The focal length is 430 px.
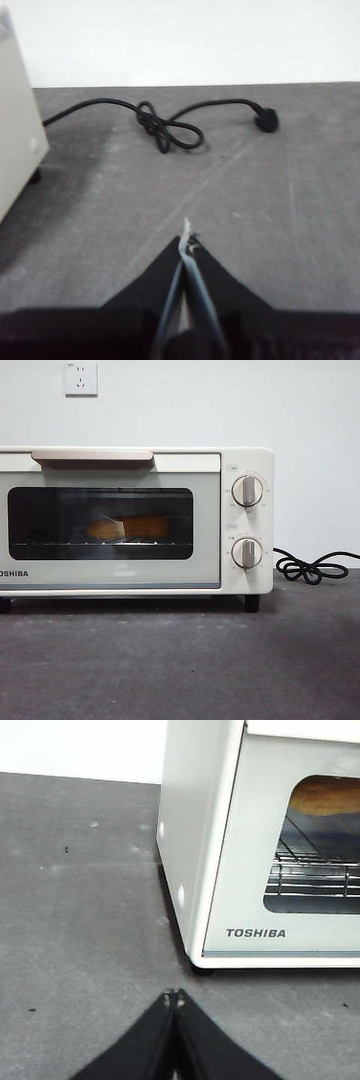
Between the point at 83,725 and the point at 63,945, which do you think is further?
the point at 83,725

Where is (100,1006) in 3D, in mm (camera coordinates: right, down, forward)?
(-52, 69, 281)

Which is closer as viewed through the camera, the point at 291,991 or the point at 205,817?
the point at 205,817

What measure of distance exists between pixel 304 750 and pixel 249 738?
0.03 m

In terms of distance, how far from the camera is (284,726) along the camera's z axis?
212 mm

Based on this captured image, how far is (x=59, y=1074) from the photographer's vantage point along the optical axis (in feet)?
0.77

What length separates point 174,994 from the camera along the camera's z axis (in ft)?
0.40

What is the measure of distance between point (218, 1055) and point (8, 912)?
309 millimetres

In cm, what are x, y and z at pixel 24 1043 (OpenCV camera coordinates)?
(-9.0, 8.3, 24.8)

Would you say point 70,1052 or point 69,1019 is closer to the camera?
point 70,1052

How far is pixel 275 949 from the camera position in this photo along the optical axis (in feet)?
0.96

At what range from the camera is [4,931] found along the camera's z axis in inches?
13.22

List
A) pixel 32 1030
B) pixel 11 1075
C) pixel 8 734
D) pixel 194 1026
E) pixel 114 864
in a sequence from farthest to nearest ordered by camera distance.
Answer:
1. pixel 8 734
2. pixel 114 864
3. pixel 32 1030
4. pixel 11 1075
5. pixel 194 1026

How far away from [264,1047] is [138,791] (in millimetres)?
496

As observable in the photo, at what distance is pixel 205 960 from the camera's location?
11.28 inches

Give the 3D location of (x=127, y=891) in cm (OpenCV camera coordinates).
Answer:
(-5.0, -0.9, 41.2)

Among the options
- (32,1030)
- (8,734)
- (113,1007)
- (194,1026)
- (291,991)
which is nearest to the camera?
(194,1026)

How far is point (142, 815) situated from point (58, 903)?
248 millimetres

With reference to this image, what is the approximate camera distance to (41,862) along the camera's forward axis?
17.38 inches

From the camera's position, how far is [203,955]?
28.6 cm

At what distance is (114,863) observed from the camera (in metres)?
0.46

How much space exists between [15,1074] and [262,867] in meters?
0.18

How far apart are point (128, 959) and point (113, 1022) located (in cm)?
6.4
